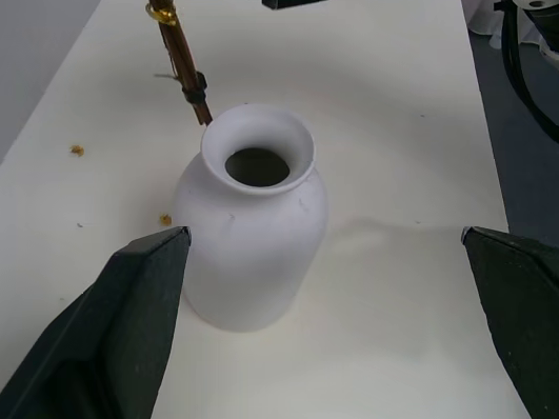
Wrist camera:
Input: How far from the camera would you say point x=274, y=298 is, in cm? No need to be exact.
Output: 23 centimetres
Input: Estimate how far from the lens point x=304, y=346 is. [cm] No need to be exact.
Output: 27 centimetres
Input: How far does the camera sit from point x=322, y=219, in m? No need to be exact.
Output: 0.20 metres
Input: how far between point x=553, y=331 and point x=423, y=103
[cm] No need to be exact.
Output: 36 centimetres
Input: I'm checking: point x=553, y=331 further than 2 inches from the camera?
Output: yes
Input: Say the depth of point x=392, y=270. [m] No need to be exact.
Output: 0.30 metres
